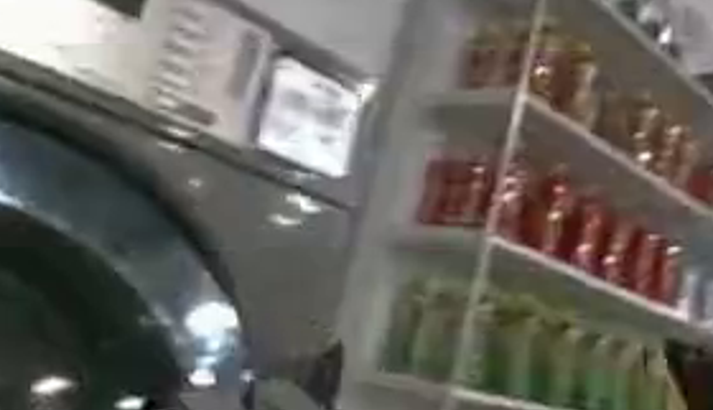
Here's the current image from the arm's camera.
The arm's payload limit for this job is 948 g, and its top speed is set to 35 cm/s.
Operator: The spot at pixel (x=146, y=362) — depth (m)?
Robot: 0.72 m.
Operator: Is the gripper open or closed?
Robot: It can't be told, because no gripper jaws are clearly visible.
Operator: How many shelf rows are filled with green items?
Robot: One row
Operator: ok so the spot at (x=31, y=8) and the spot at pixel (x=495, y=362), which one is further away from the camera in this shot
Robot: The spot at pixel (x=495, y=362).
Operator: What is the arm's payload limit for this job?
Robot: The arm's payload limit is 948 g.
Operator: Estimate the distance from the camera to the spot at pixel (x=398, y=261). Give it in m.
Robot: 2.14 m.
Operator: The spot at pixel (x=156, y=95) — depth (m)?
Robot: 0.70 m.
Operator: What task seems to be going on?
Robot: No task is clear from this blurry view, and nothing is plainly being handled.
